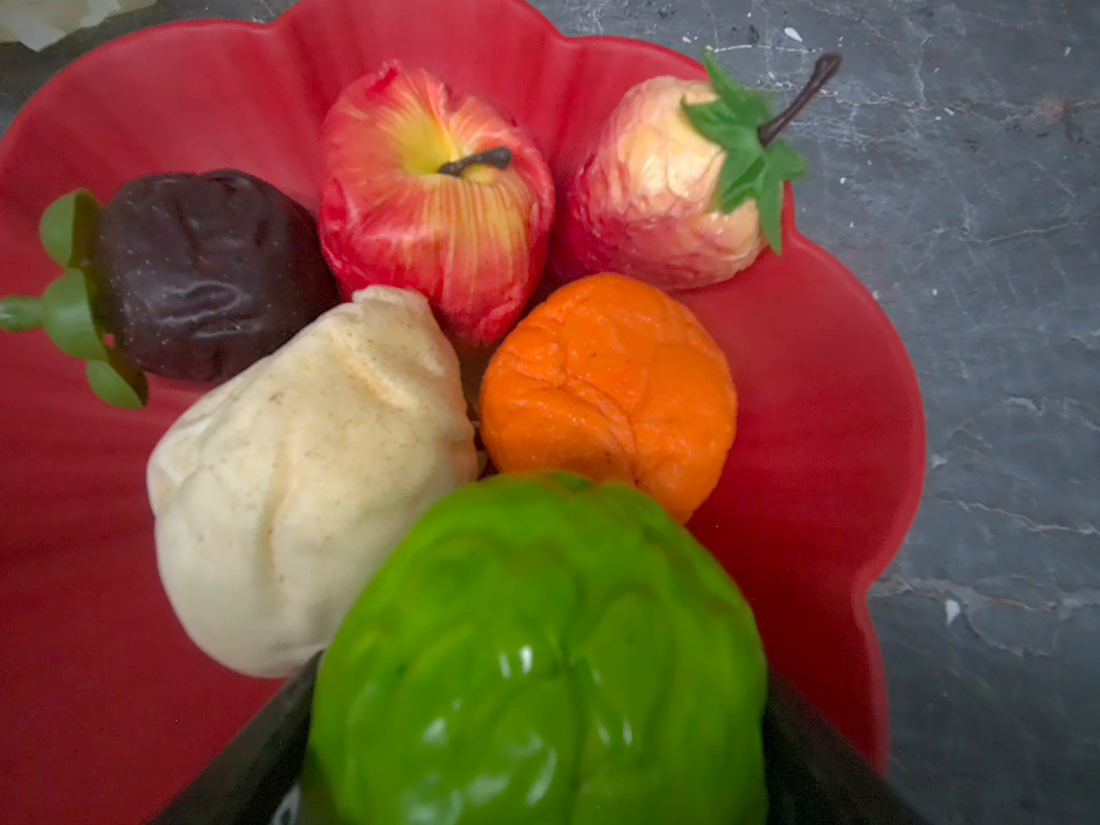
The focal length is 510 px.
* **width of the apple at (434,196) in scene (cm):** 5.7
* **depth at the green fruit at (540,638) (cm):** 6.4
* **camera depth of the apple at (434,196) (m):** 0.116
